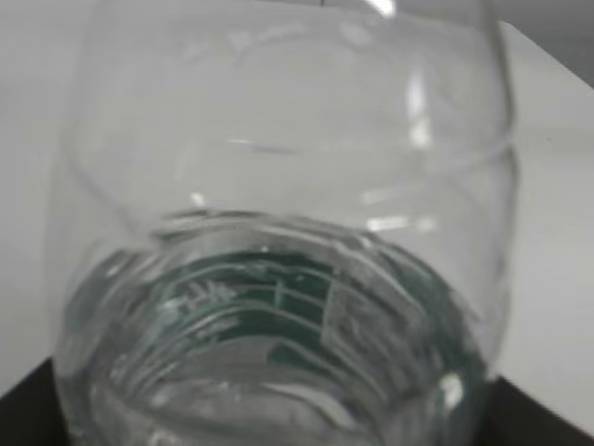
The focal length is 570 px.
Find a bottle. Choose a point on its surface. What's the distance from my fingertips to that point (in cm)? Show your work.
Where the fingertips would meet: at (258, 348), depth ≈ 12.0 cm
Bottle: at (280, 210), depth ≈ 28.5 cm
Ahead = object depth - fingertip depth = 28.5 - 12.0 = 16.5 cm
Right of the fingertips ≈ 1.5 cm
Down from the fingertips ≈ -2.0 cm
Straight-line distance = √(ahead² + right² + down²) = √(16.5² + 1.5² + (-2.0)²) = 16.7 cm
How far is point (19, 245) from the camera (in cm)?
24.6
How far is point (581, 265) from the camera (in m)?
0.26
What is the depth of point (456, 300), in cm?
23.7
